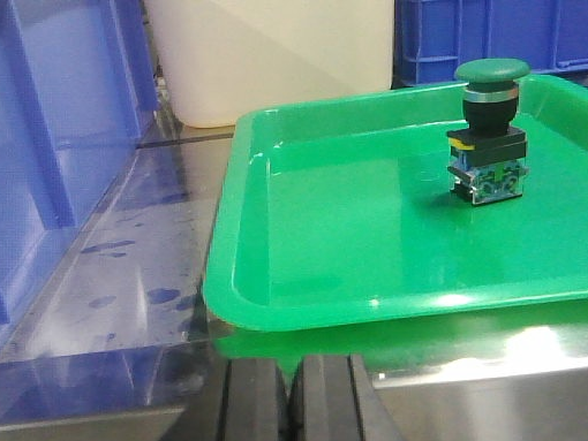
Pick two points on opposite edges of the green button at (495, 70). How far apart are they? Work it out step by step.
Actual size ≈ 3.7 cm
Opposite edges: (457, 70), (529, 70)
Size in pixels = 529 - 457 = 72 px
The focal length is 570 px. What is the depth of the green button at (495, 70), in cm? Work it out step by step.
Distance from the camera = focal length * actual size / size in pixels = 570 * 3.7 / 72 = 29.3 cm
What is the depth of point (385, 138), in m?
0.462
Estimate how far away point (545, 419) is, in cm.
18.7
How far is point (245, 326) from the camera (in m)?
0.203
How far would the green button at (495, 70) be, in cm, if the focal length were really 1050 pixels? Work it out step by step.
Distance from the camera = focal length * actual size / size in pixels = 1050 * 3.7 / 72 = 54.0 cm
